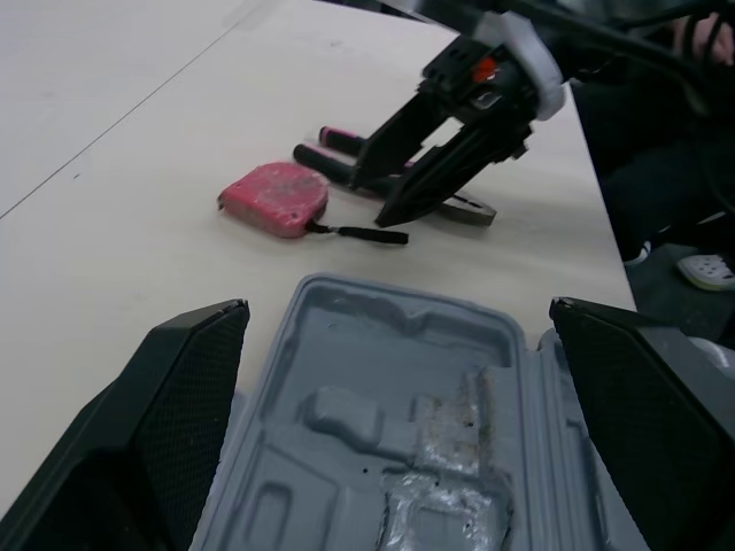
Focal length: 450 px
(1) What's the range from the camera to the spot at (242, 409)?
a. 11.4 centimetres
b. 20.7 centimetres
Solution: b. 20.7 centimetres
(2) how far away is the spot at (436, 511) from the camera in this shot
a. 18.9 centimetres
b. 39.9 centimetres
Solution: a. 18.9 centimetres
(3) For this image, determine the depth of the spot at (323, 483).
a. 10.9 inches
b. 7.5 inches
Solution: b. 7.5 inches
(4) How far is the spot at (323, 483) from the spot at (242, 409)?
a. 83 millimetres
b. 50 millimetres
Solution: b. 50 millimetres
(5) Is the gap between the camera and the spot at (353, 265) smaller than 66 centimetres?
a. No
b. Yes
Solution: b. Yes
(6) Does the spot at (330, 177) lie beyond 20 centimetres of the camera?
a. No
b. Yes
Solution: b. Yes
